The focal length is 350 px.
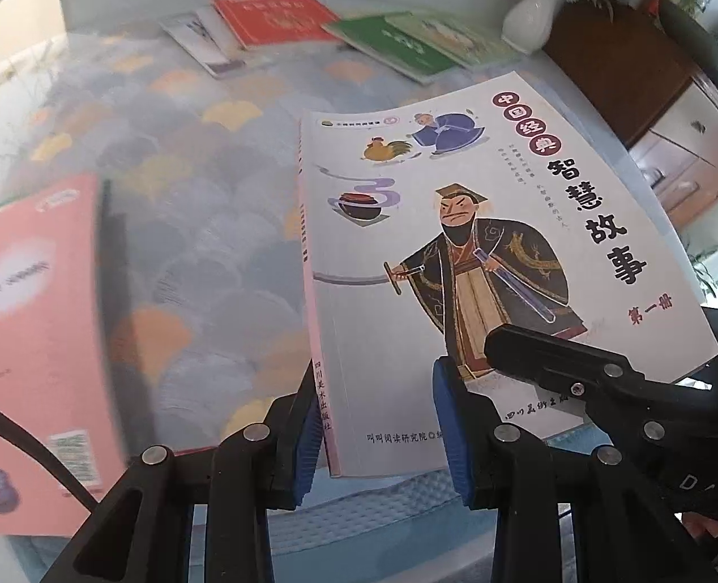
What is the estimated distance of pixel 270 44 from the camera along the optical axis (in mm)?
348

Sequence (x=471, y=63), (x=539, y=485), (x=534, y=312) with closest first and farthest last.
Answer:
(x=539, y=485) < (x=534, y=312) < (x=471, y=63)

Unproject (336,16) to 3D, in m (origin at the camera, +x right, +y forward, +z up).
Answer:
(-0.042, 0.407, 0.415)

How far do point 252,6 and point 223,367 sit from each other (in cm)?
53.0

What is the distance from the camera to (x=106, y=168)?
23.6 centimetres

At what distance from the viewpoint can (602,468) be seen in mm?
58

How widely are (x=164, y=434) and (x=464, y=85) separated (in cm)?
48.1

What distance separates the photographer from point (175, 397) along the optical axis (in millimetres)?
184

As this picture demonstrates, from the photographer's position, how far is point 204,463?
0.07 m

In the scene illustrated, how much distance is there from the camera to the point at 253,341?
0.698 feet

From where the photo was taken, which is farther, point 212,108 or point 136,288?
point 212,108

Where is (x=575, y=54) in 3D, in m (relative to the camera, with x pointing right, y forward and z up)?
(0.479, 0.533, 0.532)

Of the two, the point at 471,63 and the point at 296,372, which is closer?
the point at 296,372

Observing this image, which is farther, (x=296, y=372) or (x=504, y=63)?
(x=504, y=63)

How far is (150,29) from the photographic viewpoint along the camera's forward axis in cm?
34.9

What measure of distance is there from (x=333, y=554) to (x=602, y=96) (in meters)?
0.84

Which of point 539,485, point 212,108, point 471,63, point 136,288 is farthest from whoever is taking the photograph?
point 471,63

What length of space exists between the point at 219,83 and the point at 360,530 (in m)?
0.42

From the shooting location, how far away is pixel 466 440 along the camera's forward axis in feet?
0.26

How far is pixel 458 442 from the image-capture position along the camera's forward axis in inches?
3.17

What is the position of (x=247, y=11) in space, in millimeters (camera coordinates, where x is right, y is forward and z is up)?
(-179, 380, 419)

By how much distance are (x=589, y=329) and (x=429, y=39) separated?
1.634 ft

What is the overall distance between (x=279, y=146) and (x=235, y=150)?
40 millimetres
